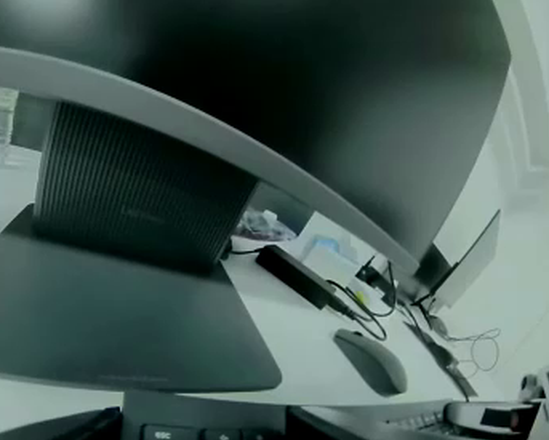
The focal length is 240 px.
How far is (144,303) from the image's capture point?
0.14 m

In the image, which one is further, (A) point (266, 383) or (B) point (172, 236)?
(B) point (172, 236)

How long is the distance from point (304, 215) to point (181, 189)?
42.1 cm

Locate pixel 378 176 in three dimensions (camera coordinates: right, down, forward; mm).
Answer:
(76, -33, 184)

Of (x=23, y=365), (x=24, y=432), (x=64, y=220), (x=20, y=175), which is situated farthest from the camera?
(x=20, y=175)

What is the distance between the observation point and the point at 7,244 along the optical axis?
10.8cm

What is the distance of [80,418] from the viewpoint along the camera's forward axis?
0.04 meters

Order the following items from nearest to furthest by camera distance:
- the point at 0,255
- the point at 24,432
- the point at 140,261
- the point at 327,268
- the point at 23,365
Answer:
1. the point at 24,432
2. the point at 23,365
3. the point at 0,255
4. the point at 140,261
5. the point at 327,268

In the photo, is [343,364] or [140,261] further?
[343,364]

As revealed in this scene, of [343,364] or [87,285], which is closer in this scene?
[87,285]

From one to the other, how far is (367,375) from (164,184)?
0.905 feet

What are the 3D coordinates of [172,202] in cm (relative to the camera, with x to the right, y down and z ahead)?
(-8.0, -1.7, 18.6)

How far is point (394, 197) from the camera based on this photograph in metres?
0.20

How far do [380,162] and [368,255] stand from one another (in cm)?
45.1

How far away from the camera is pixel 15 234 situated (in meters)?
0.12

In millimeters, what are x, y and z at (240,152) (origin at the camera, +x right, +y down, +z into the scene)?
(-16, -35, 126)

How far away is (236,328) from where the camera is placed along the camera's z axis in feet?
0.57

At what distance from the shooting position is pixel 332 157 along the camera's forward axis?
0.515ft

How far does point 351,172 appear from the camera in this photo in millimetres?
170

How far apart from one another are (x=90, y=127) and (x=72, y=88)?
0.247 feet

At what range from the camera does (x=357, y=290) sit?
545 mm

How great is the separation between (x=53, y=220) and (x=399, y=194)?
0.907ft

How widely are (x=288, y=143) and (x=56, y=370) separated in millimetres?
167
